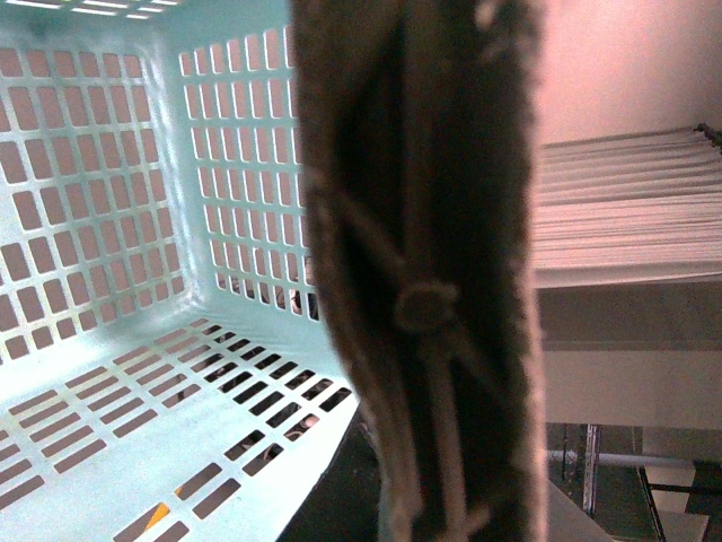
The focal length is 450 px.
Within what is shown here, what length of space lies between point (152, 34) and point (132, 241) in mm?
131

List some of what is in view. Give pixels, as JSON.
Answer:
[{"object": "pale zip tie", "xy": [428, 308]}]

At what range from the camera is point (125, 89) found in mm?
276

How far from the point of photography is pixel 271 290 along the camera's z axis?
30.6 centimetres

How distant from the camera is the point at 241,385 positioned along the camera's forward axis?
0.276 m

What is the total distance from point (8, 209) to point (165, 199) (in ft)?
0.296

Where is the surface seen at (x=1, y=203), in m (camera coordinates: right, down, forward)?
(-0.196, -0.040, 0.244)

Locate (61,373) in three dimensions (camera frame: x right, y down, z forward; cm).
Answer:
(-19.2, 6.2, 28.6)

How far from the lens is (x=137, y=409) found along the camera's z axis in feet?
0.863

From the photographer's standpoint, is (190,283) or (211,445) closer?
(211,445)

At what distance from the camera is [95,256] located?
11.35 inches

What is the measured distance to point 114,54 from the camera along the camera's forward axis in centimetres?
26.5

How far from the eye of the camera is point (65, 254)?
27.5 cm

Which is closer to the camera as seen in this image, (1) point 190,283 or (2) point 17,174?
(2) point 17,174

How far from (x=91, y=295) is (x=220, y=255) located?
86mm

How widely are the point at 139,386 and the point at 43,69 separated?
0.614 feet

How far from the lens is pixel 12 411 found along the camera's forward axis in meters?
0.274
